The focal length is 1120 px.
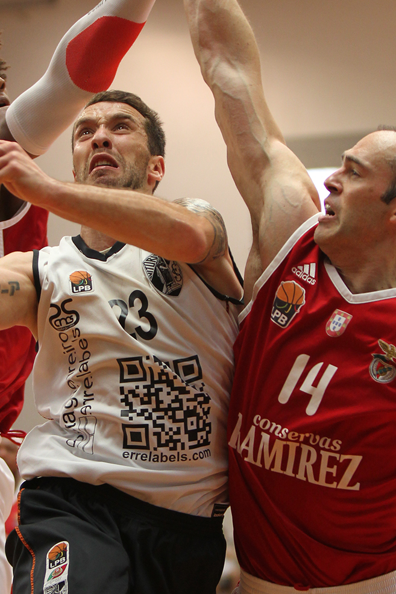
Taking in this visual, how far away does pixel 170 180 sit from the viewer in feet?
36.4

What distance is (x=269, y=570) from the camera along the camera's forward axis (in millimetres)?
2910

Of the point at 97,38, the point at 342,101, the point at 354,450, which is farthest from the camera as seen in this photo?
the point at 342,101

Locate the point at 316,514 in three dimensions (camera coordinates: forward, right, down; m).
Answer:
(2.84, 0.30, 0.55)

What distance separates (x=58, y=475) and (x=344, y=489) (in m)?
0.71

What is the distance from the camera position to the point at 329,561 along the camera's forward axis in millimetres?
2841

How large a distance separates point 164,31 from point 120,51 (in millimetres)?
8014

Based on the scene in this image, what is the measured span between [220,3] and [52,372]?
3.93 ft

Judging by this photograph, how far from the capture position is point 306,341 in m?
2.85

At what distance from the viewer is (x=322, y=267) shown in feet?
9.57

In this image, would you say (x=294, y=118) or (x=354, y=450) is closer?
(x=354, y=450)

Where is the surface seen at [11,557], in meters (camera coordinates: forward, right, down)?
(2.86, -0.48, 0.67)

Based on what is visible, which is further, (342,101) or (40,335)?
(342,101)

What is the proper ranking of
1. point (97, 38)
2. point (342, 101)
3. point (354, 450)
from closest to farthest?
point (354, 450) → point (97, 38) → point (342, 101)

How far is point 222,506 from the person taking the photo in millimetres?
2998

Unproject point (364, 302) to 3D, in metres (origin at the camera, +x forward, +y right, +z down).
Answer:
(2.82, 0.42, 0.01)

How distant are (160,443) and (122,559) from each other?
1.02 ft

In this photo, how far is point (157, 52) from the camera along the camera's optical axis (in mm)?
11168

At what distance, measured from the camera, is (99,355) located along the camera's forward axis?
2.85m

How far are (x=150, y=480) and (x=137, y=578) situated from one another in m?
0.24

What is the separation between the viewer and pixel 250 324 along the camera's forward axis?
9.66 ft

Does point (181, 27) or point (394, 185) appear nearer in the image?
point (394, 185)

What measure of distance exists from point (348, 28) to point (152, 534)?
8744 millimetres
